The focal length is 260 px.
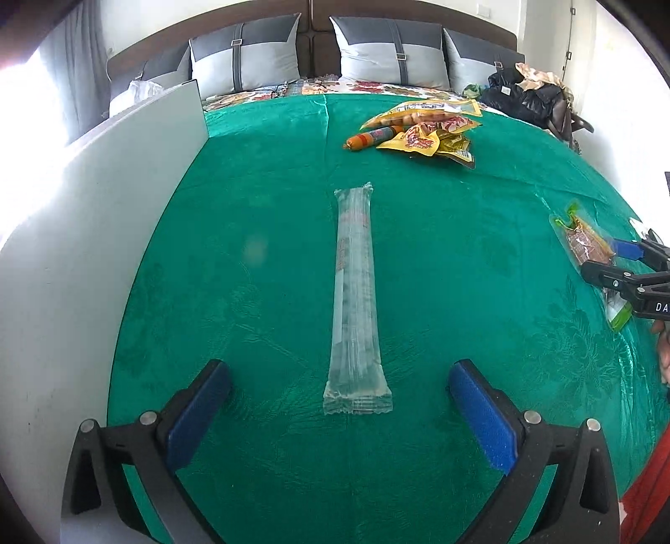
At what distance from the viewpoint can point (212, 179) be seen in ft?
0.712

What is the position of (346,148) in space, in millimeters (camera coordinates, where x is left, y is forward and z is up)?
(-9, 243, 146)

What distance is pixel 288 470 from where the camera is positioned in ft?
0.277

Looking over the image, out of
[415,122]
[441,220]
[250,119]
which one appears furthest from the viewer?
[250,119]

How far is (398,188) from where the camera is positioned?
197mm

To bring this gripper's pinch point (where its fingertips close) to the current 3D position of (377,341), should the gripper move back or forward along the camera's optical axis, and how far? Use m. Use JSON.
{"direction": "back", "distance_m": 0.025}

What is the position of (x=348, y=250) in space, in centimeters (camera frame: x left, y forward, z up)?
(-0.5, 13.0, 1.8)

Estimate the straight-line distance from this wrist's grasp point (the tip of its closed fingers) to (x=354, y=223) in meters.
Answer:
0.073

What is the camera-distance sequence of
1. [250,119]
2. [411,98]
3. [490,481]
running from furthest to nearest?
[411,98] → [250,119] → [490,481]

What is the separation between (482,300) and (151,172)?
276 mm

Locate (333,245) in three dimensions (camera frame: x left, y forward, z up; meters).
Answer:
(0.003, 0.158, 0.026)

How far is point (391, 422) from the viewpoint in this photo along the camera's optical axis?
0.097 metres

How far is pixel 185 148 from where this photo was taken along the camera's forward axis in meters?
0.230

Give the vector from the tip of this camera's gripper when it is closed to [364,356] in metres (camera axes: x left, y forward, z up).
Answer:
(-0.010, -0.032, 0.007)

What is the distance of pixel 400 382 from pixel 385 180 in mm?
165

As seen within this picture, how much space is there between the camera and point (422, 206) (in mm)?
183

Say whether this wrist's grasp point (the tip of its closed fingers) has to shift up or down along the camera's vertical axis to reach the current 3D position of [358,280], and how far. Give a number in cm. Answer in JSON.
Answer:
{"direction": "up", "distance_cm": 3.8}

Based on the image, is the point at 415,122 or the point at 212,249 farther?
the point at 415,122

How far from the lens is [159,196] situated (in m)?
0.183

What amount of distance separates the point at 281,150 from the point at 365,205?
0.510ft

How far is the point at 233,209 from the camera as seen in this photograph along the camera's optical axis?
0.183m

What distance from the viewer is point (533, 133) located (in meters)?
0.393

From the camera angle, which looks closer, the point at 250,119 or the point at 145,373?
the point at 145,373

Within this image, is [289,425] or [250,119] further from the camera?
[250,119]

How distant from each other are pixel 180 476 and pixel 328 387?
85 mm

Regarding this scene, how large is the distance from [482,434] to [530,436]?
2.2 centimetres

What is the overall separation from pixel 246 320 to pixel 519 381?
146mm
